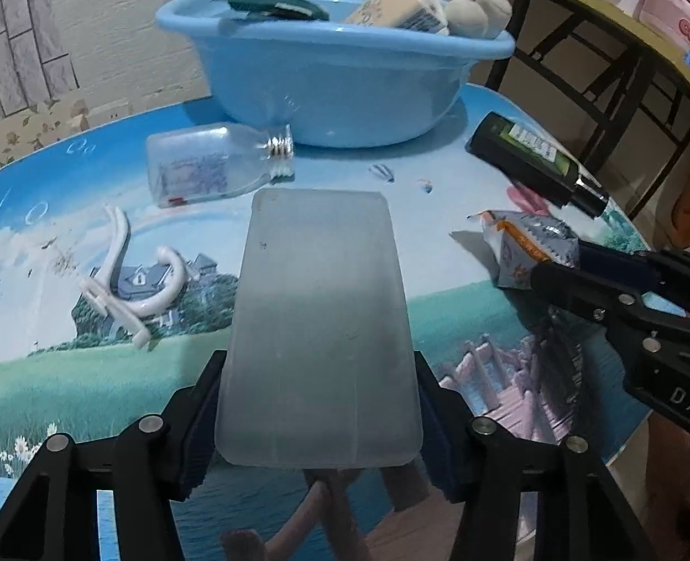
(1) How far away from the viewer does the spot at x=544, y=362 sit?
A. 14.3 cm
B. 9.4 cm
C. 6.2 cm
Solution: A
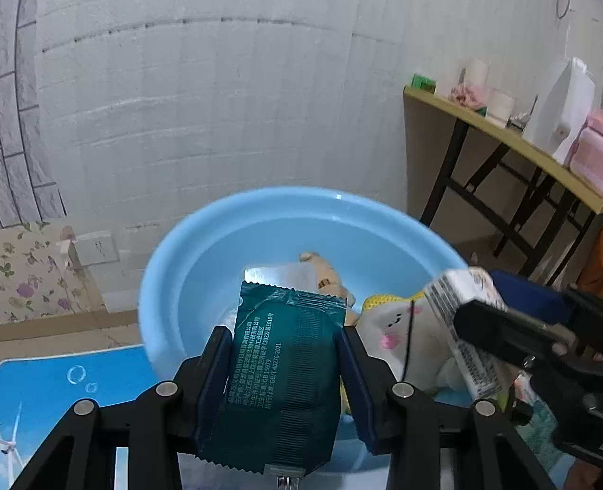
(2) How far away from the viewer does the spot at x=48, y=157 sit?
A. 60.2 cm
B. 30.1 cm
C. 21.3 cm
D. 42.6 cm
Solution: D
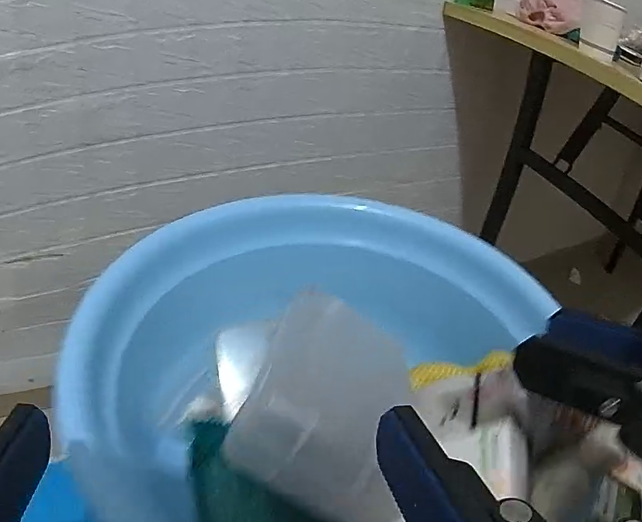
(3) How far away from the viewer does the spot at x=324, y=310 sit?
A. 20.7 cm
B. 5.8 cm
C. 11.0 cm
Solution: A
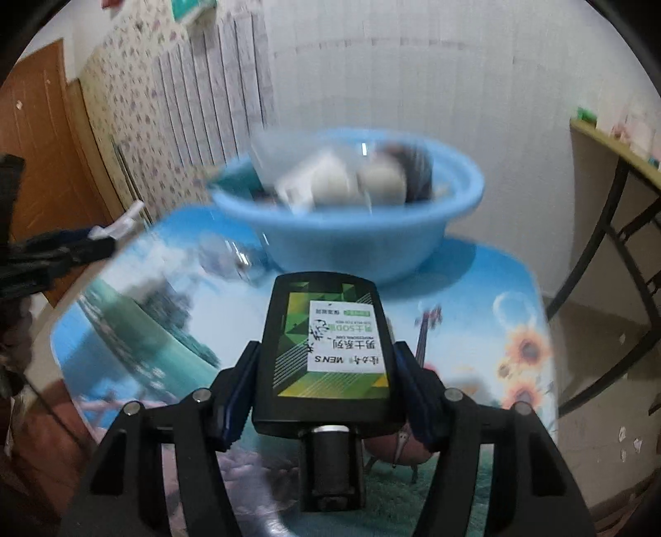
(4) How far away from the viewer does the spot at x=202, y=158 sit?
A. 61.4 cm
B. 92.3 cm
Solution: B
